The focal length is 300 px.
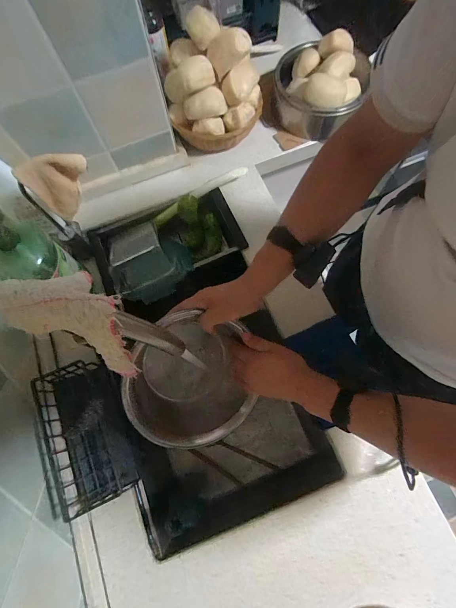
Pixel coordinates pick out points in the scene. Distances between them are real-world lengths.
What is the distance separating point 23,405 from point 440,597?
0.747 m

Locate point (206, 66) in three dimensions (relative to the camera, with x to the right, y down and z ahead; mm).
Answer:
(-46, -505, 637)

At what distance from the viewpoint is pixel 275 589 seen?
492 millimetres

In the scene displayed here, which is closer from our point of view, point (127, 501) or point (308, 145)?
point (127, 501)

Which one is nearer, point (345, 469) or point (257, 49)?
point (345, 469)

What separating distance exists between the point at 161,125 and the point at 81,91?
0.167m

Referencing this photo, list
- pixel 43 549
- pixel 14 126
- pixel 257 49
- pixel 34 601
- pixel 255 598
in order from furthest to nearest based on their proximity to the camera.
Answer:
pixel 257 49, pixel 14 126, pixel 255 598, pixel 43 549, pixel 34 601

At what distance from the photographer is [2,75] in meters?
0.479

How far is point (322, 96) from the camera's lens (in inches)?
27.66

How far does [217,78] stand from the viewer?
65.1 cm

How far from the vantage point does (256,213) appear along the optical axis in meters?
0.747

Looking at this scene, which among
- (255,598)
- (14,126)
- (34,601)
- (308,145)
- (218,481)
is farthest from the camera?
(308,145)

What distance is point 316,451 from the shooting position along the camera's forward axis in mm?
714

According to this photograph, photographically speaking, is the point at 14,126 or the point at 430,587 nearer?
the point at 430,587

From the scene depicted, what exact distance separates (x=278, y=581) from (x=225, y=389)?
0.320 m

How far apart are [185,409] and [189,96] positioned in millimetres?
669

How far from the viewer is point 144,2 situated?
672 millimetres

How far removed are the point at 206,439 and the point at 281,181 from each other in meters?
0.897

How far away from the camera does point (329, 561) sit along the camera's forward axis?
0.502 metres

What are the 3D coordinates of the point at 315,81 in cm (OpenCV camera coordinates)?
(20.6, -52.4, 70.4)

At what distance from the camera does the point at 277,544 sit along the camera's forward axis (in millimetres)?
509

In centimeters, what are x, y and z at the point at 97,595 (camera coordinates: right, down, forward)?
(-21.2, 47.3, 48.6)

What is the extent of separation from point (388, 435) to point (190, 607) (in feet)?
1.418
